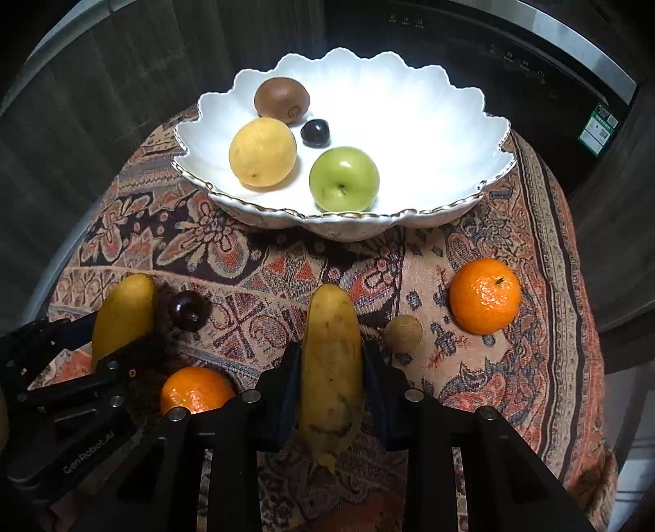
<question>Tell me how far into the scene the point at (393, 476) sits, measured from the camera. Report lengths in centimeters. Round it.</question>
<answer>It's roughly 11 cm from the lens.</answer>
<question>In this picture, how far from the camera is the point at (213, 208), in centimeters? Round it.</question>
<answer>The camera is 20 cm from the point at (213, 208).</answer>
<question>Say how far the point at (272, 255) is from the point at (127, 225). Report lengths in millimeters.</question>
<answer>I'd say 177 mm.</answer>
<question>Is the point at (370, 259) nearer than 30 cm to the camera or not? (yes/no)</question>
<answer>yes</answer>
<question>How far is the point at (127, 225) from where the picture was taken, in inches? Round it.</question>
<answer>Roughly 8 in.</answer>
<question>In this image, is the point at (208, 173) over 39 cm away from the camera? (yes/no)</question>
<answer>no</answer>
